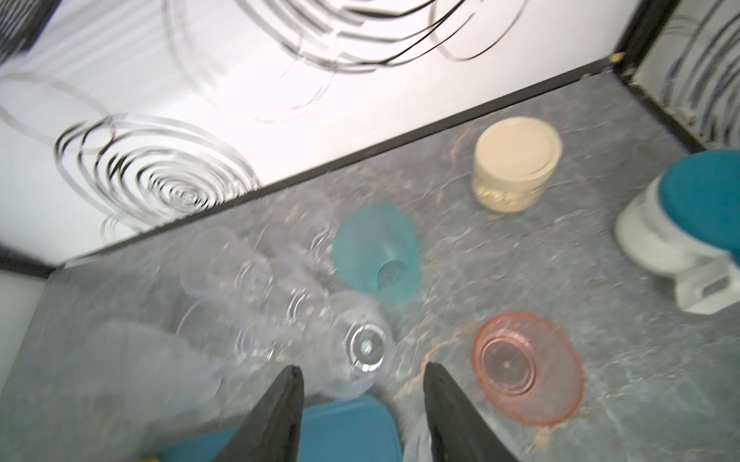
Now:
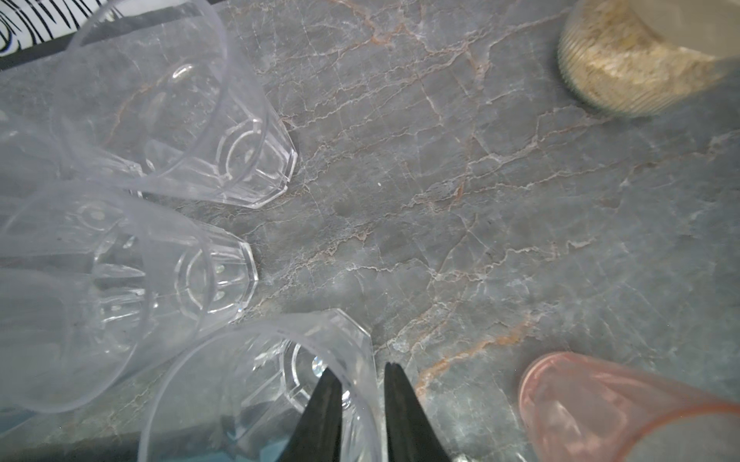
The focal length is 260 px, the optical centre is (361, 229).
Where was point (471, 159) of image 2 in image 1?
[439, 239]
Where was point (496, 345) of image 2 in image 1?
[462, 335]
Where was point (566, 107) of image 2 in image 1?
[482, 211]
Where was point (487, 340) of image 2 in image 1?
[457, 333]
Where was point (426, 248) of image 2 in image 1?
[420, 286]
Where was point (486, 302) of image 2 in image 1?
[454, 311]
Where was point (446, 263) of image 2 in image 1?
[431, 293]
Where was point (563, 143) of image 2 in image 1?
[483, 228]
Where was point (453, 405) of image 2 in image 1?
hidden
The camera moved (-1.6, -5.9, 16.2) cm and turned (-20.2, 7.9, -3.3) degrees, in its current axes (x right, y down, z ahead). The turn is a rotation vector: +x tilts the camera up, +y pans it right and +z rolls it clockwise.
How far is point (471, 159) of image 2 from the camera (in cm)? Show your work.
In image 1: (439, 239)
Lens distortion: small
Corrected for the turn = (439, 239) rotated by (20.2, -7.9, 3.3) degrees = (406, 149)
Disparity in x = 406 − 471 = -65 px
Pixels from centre = 406 − 361 = 45 px
Depth = (focal length × move right − pixels from centre × move ahead) / disparity = (260 × (-1.6) − 45 × 16.2) / (-65) = (-416 − 729) / (-65) = -1145 / (-65) = 17.6 cm
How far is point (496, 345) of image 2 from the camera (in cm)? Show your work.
In image 1: (462, 335)
Lens distortion: small
Corrected for the turn = (462, 335) rotated by (20.2, -7.9, 3.3) degrees = (414, 240)
Disparity in y = 240 − 345 = -105 px
Pixels from centre = 240 − 229 = 11 px
Depth = (focal length × move down − pixels from centre × move ahead) / disparity = (260 × (-5.9) − 11 × 16.2) / (-105) = (-1534 − 178.2) / (-105) = -1712.2 / (-105) = 16.3 cm
